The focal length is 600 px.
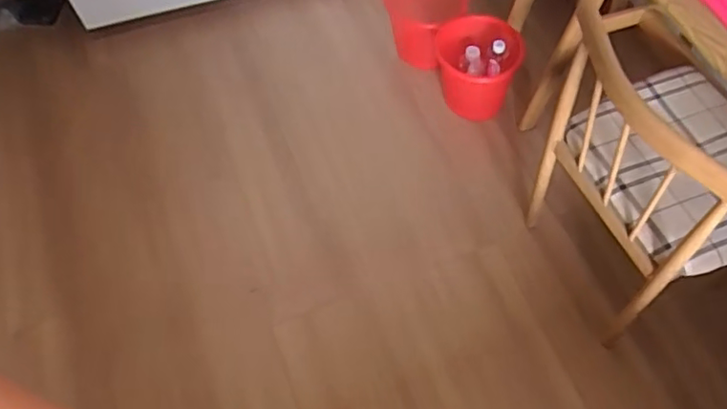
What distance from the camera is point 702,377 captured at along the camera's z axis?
1.257m

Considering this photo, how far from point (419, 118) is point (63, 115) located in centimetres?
96.7

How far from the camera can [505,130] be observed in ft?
5.592

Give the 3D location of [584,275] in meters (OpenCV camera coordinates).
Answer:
(0.562, 0.181, 1.444)

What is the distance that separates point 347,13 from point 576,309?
1028mm

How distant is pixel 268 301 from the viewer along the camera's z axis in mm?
1453

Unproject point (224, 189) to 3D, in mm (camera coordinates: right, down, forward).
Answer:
(-340, -36, 1614)

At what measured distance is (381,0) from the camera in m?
1.728

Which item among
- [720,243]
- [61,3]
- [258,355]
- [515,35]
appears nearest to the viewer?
[720,243]

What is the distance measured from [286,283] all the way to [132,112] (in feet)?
2.218

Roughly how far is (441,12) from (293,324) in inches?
34.86

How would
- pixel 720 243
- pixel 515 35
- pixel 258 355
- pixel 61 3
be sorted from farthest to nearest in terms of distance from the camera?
pixel 61 3
pixel 515 35
pixel 258 355
pixel 720 243

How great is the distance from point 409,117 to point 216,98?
1.744ft

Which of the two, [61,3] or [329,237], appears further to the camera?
[61,3]

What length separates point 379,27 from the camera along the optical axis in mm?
1715

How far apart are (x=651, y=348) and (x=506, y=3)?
97.2 centimetres

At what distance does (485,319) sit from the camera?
4.781 ft

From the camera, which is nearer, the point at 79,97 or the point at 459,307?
the point at 459,307

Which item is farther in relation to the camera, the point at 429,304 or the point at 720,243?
the point at 429,304

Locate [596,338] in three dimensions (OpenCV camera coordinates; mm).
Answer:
(567, 326, 1374)

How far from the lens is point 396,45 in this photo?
1706 mm

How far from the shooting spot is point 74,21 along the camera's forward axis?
1.808 metres

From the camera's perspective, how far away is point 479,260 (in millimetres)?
1477
